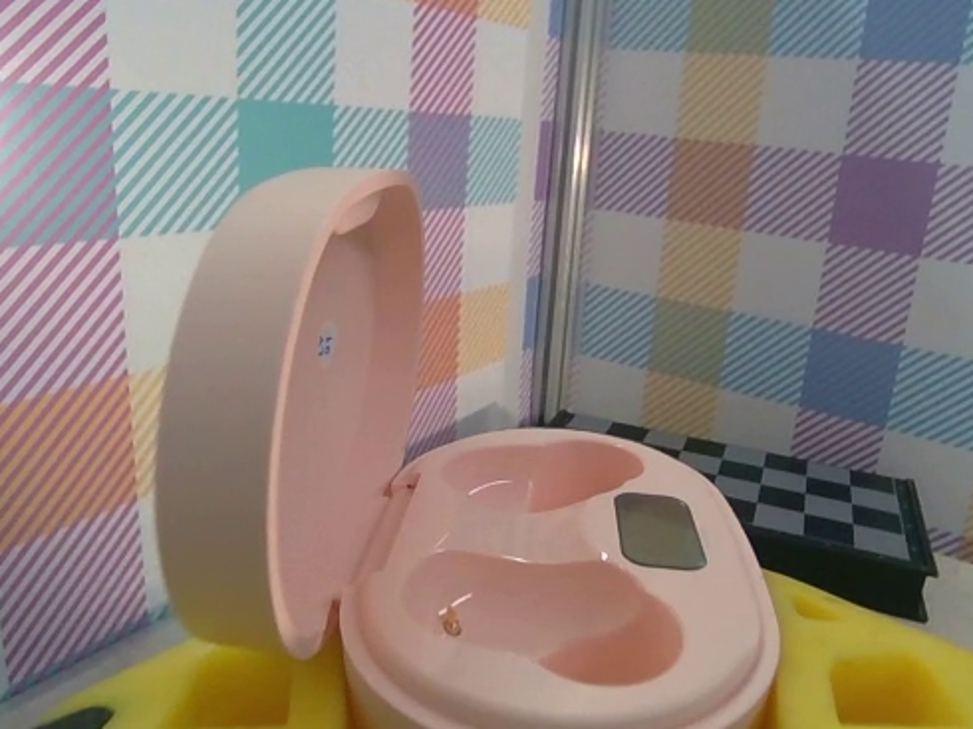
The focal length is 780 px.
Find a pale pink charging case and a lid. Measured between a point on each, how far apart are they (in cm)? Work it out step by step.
Pale pink charging case: at (555, 640), depth ≈ 6.8 cm
Lid: at (284, 292), depth ≈ 5.7 cm
Gap across the image ≈ 3.6 cm
Depth gap = 6.8 − 5.7 = 1.1 cm
Total distance = √(gap across the image² + depth gap²) = √(3.6² + 1.1²) = 3.8 cm
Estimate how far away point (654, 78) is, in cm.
84.1
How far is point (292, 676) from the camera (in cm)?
6.7
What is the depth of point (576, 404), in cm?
96.6
